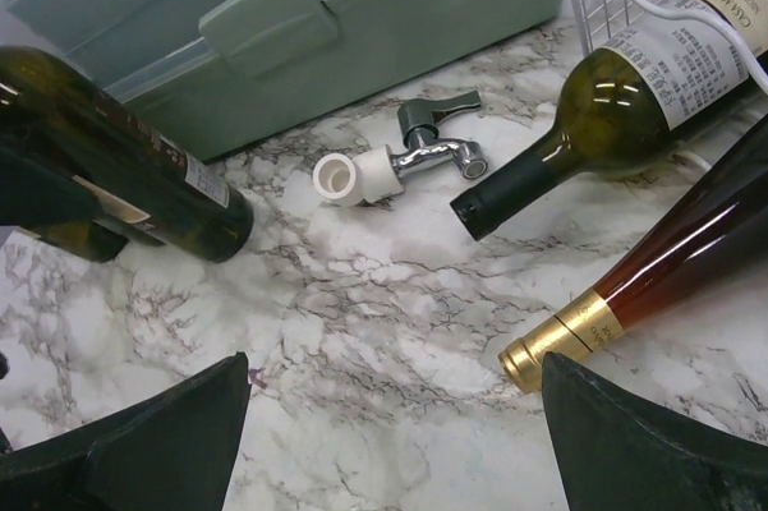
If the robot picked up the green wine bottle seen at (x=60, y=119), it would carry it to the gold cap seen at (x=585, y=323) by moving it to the right in the frame.
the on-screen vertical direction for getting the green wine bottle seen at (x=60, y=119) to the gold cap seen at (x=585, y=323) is down
